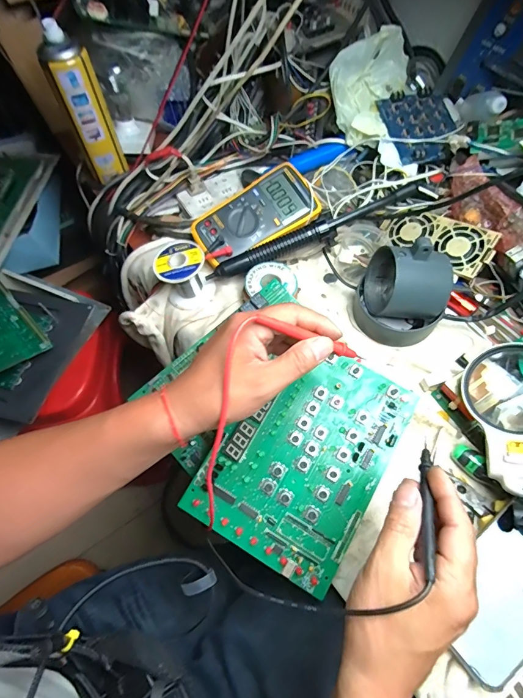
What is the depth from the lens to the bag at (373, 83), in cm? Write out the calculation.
Opposite edges: (383, 26), (383, 137)
Actual size parallel to the image plane ≈ 17.1 cm
Size in pixels = 137 − 26 = 111 px
Focal length ≈ 380 px
Distance = focal length × actual size / size in pixels = 380 × 17.1 / 111 = 58.5 cm
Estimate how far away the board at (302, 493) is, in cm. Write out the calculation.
Opposite edges: (350, 358), (254, 558)
Actual size parallel to the image plane ≈ 22.2 cm
Size in pixels = √((350 − 254)² + (558 − 358)²) = 222 px
Distance = focal length × actual size / size in pixels = 380 × 22.2 / 222 = 38.0 cm
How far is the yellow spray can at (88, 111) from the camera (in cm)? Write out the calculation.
Opposite edges: (45, 17), (120, 174)
Actual size parallel to the image plane ≈ 26.4 cm
Size in pixels = √((120 − 45)² + (174 − 17)²) = 174 px
Distance = focal length × actual size / size in pixels = 380 × 26.4 / 174 = 57.7 cm
